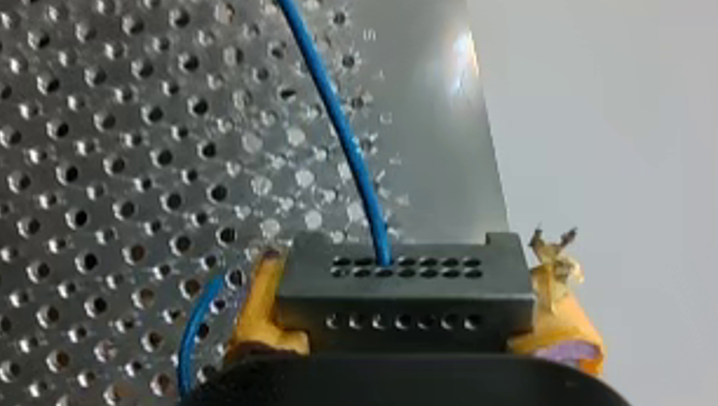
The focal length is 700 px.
### What's the camera depth reading for pixel (435, 130)? Reply in plain English.
14 inches.

### What distance separates pixel (158, 198) from the camera? Reply in plain English.
I'd say 13 inches.

### Guess how far pixel (231, 104) is from the lens. Reply in plain English.
Depth: 13 inches.

### How far back from the lens is pixel (238, 224)? Reply in plain English.
Close to 13 inches.

### the depth at pixel (477, 195)? Reply in plain English.
It's roughly 14 inches from the lens.

### Say the depth of pixel (55, 203). Reply in plain English.
13 inches, roughly.

